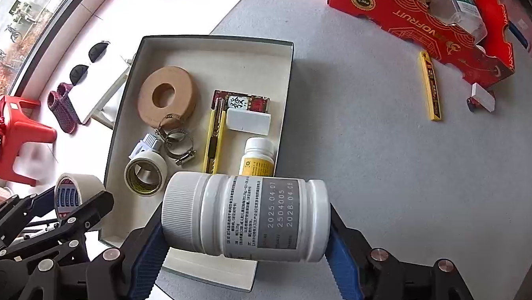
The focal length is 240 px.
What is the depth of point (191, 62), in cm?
31.0
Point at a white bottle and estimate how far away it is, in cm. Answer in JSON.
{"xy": [245, 220], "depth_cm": 9.6}
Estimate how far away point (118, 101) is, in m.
0.96
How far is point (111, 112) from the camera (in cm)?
96.0
